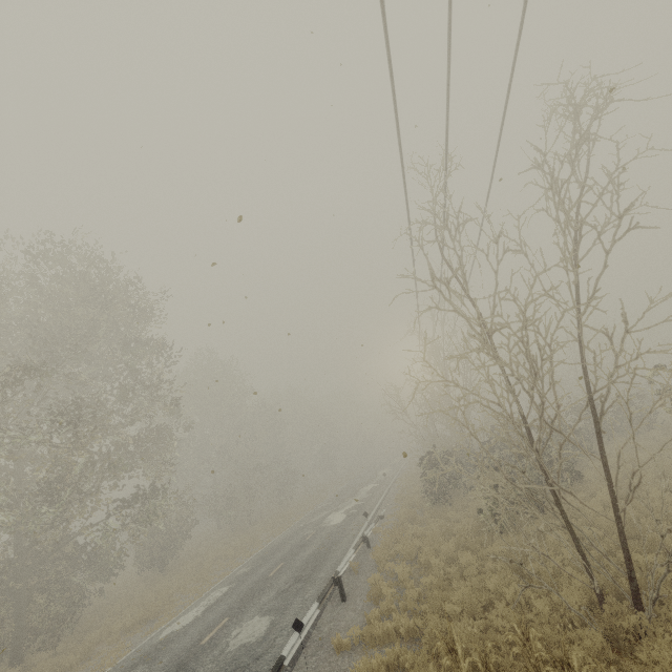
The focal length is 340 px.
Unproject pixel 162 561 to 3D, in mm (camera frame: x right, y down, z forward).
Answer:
(-11718, 15187, 22656)

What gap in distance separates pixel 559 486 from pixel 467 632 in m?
3.96

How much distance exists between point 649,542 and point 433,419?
1830cm

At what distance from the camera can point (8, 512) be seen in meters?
12.9

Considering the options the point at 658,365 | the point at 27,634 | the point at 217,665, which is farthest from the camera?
the point at 27,634

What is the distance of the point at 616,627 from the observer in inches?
258

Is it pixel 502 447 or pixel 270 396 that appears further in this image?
pixel 270 396

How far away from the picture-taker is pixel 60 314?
1568 centimetres

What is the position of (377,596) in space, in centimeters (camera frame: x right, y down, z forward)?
(135, 846, 1090)

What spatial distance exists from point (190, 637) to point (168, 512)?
50.8ft

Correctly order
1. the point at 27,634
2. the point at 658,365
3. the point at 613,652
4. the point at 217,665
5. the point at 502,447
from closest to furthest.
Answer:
1. the point at 613,652
2. the point at 217,665
3. the point at 658,365
4. the point at 27,634
5. the point at 502,447

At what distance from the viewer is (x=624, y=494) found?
1296 centimetres

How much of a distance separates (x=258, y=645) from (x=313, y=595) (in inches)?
110

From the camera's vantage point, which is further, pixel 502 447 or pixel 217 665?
pixel 502 447

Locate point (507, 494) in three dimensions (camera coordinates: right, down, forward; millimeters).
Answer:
(4515, 4156, 8836)

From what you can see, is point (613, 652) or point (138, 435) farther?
point (138, 435)

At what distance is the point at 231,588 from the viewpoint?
1552 centimetres

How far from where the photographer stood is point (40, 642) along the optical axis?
1503cm

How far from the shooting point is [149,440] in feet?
62.0

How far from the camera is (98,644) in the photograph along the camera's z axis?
1478 cm

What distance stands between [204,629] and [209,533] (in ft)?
82.7
